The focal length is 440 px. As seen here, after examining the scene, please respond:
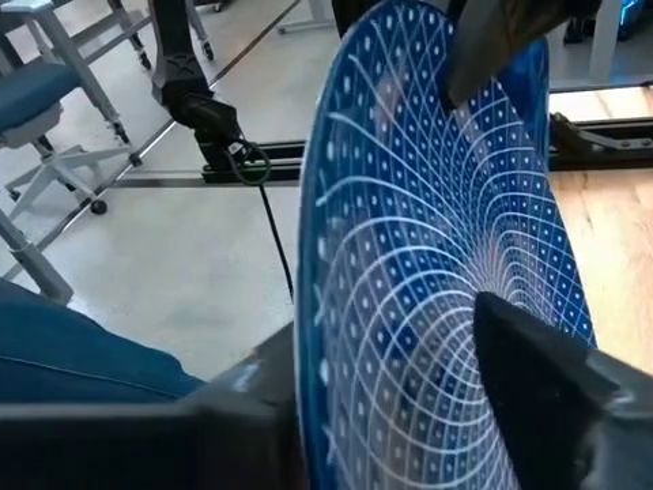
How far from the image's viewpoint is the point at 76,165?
2450 millimetres

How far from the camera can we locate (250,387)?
0.067m

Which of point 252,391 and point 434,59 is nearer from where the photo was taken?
point 252,391

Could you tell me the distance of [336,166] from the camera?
0.091m

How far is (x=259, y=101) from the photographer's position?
2785mm

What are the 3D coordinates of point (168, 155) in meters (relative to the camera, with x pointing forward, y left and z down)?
(2.541, 0.867, -0.493)

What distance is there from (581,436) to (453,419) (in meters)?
0.056

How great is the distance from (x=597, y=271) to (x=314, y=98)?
2412 millimetres

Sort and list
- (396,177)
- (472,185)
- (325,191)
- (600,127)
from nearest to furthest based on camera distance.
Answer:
1. (325,191)
2. (396,177)
3. (472,185)
4. (600,127)

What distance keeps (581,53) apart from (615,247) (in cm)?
221.5

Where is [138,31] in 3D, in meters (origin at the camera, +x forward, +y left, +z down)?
(3.669, 1.491, -1.699)

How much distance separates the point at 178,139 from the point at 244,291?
1.462 m

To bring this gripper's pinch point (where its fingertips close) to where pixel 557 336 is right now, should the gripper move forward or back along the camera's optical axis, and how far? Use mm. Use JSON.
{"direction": "back", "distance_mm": 28}

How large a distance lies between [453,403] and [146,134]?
296.0 centimetres

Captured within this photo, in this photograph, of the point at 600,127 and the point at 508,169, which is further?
the point at 600,127

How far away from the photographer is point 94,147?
8.871 feet

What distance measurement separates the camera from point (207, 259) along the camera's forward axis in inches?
69.78

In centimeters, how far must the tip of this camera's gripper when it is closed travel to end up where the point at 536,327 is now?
3.1

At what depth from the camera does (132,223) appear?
6.929ft

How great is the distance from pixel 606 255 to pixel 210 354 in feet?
4.086

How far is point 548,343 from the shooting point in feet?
0.249

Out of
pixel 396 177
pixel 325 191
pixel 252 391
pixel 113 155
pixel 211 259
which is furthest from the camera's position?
pixel 113 155

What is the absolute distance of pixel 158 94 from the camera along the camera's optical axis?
572 millimetres

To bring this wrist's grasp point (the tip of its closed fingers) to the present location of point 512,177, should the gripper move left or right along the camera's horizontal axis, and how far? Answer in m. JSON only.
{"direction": "right", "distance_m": 0.060}

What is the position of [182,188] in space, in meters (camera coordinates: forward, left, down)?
(2.235, 0.691, -0.276)

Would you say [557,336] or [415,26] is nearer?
[557,336]

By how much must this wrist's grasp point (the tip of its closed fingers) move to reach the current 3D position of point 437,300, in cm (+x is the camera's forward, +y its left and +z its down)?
(1.5, -1.0, -0.2)
